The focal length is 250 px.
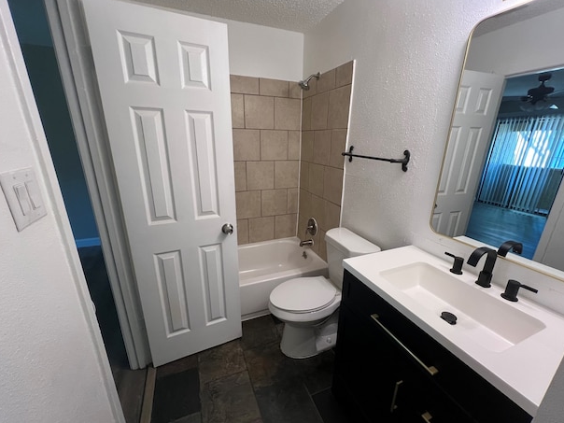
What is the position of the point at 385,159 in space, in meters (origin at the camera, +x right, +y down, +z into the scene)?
(0.59, -0.30, 1.40)

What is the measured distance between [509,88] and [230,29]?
6.25 ft

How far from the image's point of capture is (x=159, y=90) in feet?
3.87

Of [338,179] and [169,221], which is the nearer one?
[169,221]

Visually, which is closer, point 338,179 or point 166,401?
point 166,401

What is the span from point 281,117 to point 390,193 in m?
1.35

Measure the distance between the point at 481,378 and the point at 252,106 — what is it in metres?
2.22

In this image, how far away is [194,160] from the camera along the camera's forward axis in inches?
52.5

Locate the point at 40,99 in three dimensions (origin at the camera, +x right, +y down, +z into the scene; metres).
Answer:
(-2.74, -1.27, 2.87)

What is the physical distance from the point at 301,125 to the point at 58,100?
2852 millimetres

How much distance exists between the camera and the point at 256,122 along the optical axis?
2240mm

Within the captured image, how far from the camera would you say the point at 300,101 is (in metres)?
2.35

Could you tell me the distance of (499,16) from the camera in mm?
905

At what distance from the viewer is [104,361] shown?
0.86m

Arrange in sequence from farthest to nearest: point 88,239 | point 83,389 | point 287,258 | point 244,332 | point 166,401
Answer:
1. point 88,239
2. point 287,258
3. point 244,332
4. point 166,401
5. point 83,389

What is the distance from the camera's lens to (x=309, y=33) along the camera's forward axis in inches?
83.0

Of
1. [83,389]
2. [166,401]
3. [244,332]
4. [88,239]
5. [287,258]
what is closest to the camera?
[83,389]

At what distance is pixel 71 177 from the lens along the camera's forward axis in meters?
3.12

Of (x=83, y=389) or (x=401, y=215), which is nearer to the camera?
(x=83, y=389)

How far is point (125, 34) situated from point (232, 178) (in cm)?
78

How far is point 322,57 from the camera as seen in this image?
1964 millimetres

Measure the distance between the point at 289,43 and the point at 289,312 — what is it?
2192 millimetres

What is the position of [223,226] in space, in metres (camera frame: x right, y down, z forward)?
(-0.35, 0.09, 1.49)
